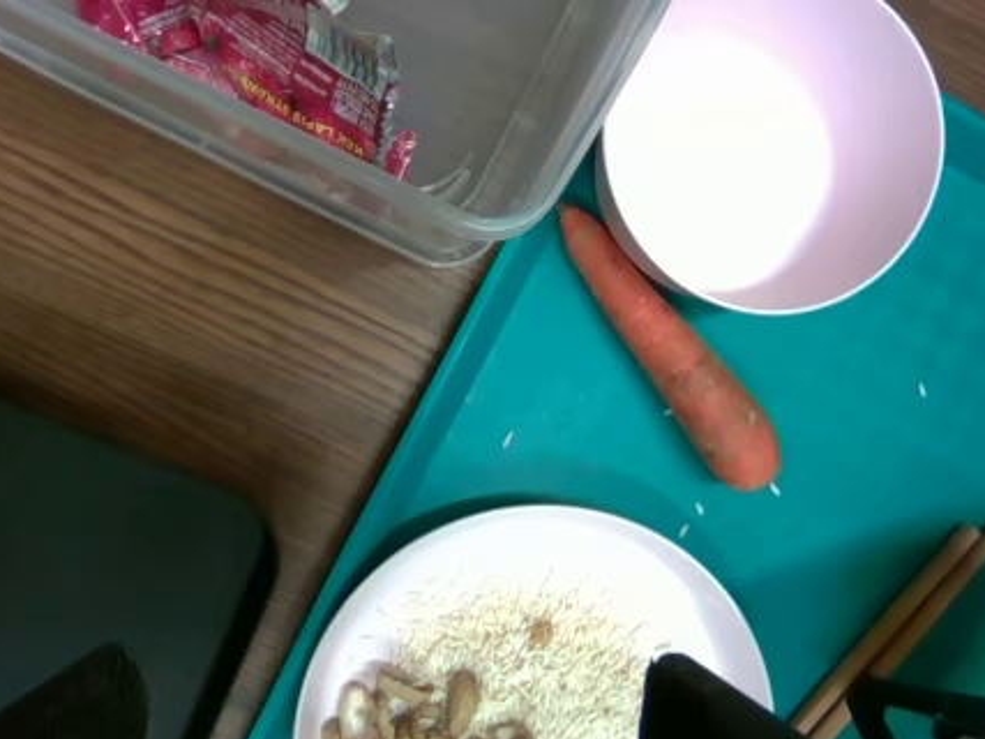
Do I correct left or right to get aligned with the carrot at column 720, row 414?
Looks like right.

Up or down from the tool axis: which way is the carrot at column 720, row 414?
The gripper should go down.

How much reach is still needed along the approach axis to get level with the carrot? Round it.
7 in along the approach axis.

